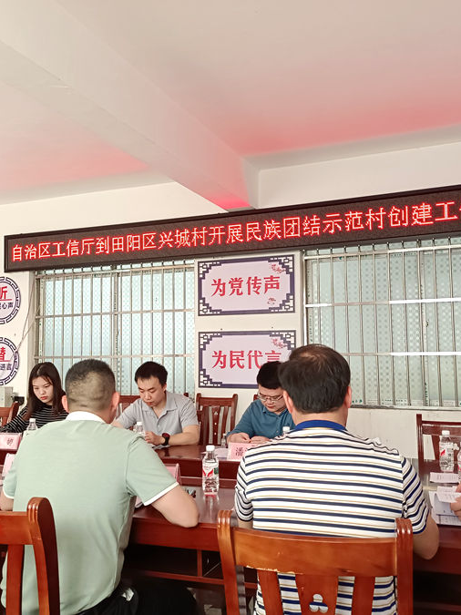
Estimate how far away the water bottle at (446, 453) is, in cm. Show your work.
Edges: (446, 429), (446, 473)
Real span ≈ 19.6 cm
Apparent span = 473 - 429 = 44 px
Focal length ≈ 590 px
Distance from the camera = focal length · real span / apparent span = 590 · 19.6 / 44 = 262.8 cm
